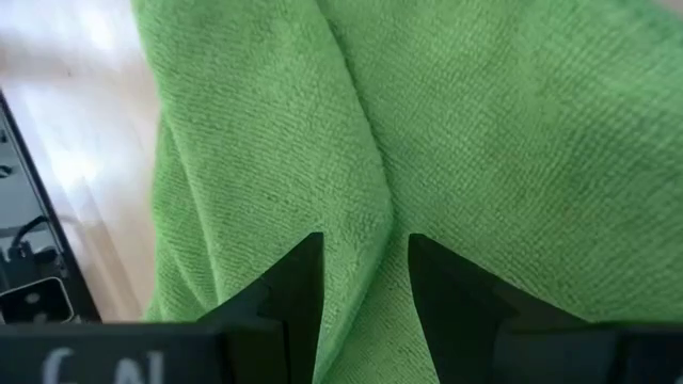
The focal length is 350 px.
the spot at (377, 198) distance from lens:
4.4 in
the spot at (471, 61) z distance from camera:
3.6 in
3D dist the spot at (471, 61) to the spot at (232, 102):
3.4 in
the spot at (658, 212) depth:
2.9 in
the spot at (232, 102) or the spot at (510, 164) in front:
The spot at (510, 164)
